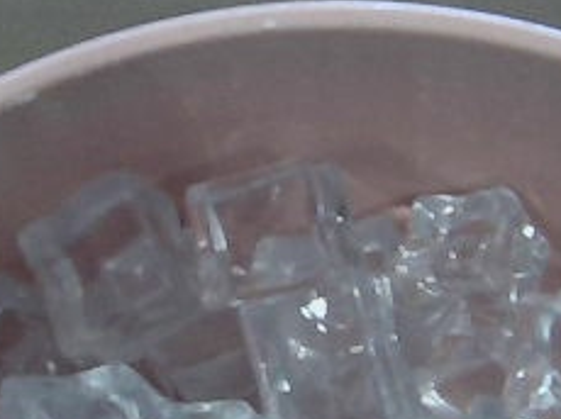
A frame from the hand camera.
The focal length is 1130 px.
1. Measure the width of the ice at x=110, y=257 from the image.
That'd be about 1.0 inches.
2. How far is the ice at x=110, y=257 from where the picture was taken?
Its depth is about 7.3 inches.
